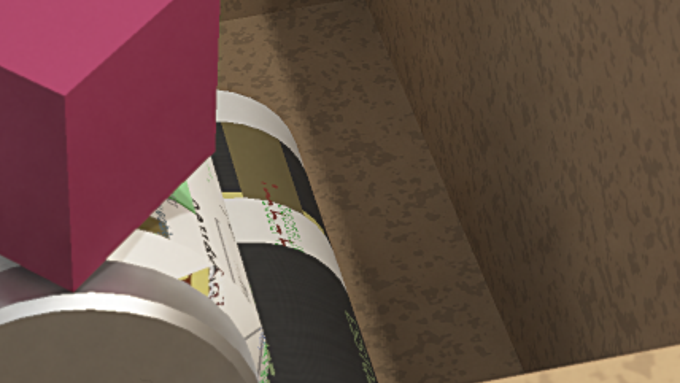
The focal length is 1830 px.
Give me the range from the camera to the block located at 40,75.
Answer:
About 31.0 centimeters.
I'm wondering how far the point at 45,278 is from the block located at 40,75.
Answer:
approx 5.0 centimeters
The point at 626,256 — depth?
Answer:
40.2 centimeters.
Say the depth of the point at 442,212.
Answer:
It's about 56.8 centimeters away.
